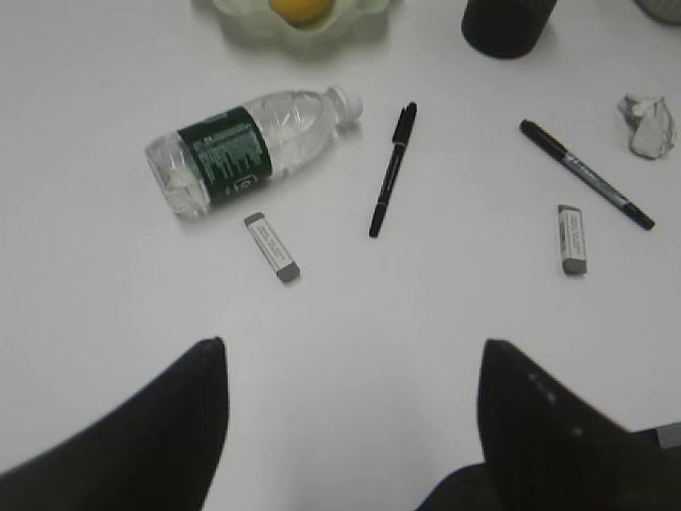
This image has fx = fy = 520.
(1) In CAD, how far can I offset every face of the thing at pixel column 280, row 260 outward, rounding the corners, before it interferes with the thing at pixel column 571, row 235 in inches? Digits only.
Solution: 8.1
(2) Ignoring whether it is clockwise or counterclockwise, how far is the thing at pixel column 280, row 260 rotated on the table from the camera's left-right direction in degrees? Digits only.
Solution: 57
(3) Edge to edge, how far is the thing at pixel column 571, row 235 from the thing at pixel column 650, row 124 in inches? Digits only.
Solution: 3.8
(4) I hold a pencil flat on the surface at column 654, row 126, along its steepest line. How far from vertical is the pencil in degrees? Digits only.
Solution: 67
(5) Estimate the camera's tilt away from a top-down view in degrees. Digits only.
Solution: 26
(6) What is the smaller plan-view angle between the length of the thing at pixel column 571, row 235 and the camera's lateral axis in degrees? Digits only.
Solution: 83
